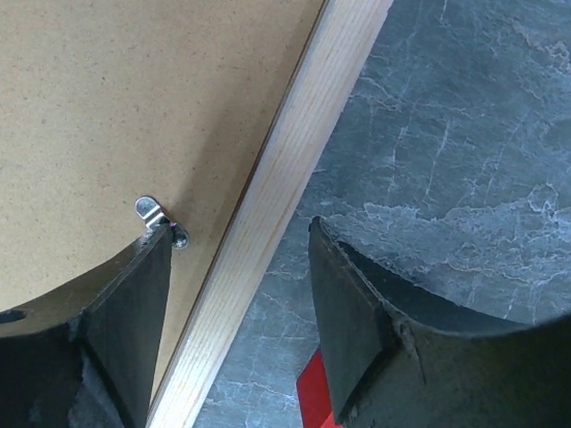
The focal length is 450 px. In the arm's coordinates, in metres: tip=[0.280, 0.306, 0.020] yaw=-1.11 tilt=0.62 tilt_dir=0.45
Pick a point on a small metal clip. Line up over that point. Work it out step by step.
Small metal clip: at (149, 210)
Going straight down, the gripper lands at: (238, 231)
Error right in the picture ≈ -0.030 m
Error up in the picture ≈ 0.006 m
Picture right, in the arm's axes = (cos(yaw), sin(yaw)) = (cos(-1.11), sin(-1.11)) = (0.445, -0.896)
Picture up, in the arm's axes = (-sin(yaw), cos(yaw)) = (0.896, 0.445)
Move = error right × picture right + error up × picture up = -0.030 × (0.445, -0.896) + 0.006 × (0.896, 0.445) = (-0.008, 0.030) m
New position = tip + move = (0.280, 0.306) + (-0.008, 0.030) = (0.272, 0.336) m
Length of the move = √((-0.008)² + 0.030²) = 0.031 m
Already lined up (within 0.02 m)? 0.031 ≥ 0.02, so no
